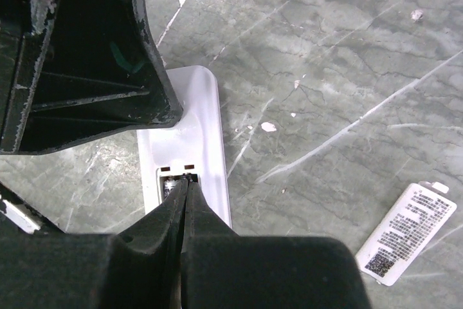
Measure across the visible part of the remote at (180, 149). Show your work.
True size ≈ 4.8 cm
Endpoints: (139, 153), (223, 145)
Size in pixels = √((223 − 139)² + (153 − 145)²) = 84 px
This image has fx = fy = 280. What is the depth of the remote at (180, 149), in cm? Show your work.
Distance = focal length × true size / size in pixels = 280 × 4.8 / 84 = 16.0 cm
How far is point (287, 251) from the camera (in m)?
0.032
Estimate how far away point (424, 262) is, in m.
0.149
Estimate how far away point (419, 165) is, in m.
0.147
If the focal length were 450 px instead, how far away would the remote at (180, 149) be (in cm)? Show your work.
Distance = focal length × true size / size in pixels = 450 × 4.8 / 84 = 25.7 cm
